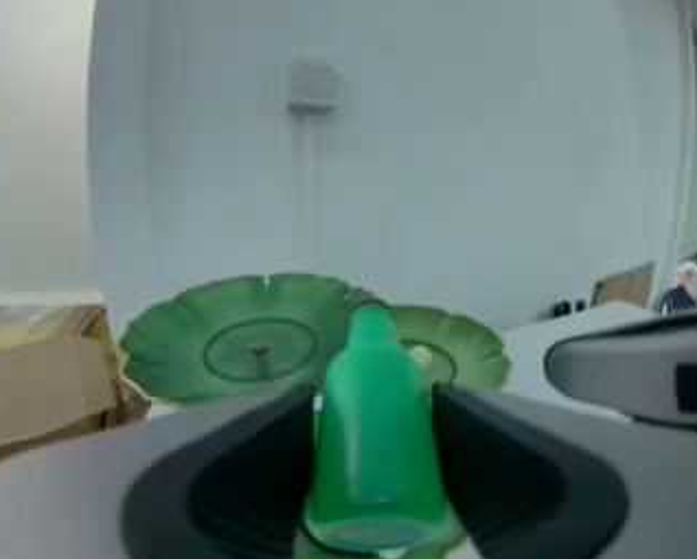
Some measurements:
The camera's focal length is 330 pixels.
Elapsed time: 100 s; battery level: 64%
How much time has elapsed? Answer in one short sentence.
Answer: The elapsed time is 100 s.
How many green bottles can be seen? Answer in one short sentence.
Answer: There is one green bottle.
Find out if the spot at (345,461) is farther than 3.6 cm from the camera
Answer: Yes
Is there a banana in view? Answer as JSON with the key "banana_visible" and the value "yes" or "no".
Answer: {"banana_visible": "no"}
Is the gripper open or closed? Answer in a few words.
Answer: Closed around an object.
